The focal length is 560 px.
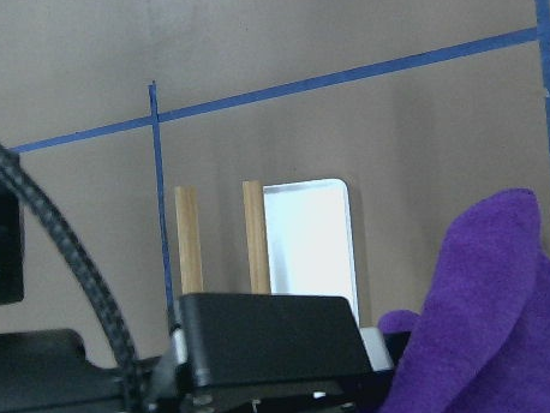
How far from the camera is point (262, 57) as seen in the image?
53.8 cm

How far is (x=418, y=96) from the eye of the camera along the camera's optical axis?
448 millimetres

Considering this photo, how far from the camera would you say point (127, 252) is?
0.661 metres

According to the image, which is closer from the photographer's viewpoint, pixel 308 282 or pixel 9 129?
pixel 308 282

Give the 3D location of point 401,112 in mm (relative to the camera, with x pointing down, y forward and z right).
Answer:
(-79, 457, 106)

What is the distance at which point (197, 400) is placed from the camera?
17.6 centimetres

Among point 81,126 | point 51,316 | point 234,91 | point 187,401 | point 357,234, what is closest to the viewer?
point 187,401

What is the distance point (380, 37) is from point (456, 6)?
0.223ft

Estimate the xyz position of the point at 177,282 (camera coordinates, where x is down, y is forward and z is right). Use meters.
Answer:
(0.083, 0.617, -0.106)

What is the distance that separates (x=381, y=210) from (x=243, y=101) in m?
0.183

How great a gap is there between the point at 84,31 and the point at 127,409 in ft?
1.981

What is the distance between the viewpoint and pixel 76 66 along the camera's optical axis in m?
0.701

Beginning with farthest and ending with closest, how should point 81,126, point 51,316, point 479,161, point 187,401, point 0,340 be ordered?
point 51,316 → point 81,126 → point 479,161 → point 0,340 → point 187,401

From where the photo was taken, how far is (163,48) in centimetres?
61.5

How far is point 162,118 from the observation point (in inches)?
24.40

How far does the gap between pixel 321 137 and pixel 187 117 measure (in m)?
0.167

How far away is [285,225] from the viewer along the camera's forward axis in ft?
1.731

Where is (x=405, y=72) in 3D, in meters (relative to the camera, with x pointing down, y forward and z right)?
(-0.111, 0.454, 0.108)

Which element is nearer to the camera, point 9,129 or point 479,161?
point 479,161

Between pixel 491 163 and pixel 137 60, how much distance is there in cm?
41.3

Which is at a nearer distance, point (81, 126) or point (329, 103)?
point (329, 103)

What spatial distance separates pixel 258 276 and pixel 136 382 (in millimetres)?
240

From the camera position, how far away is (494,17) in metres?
0.410
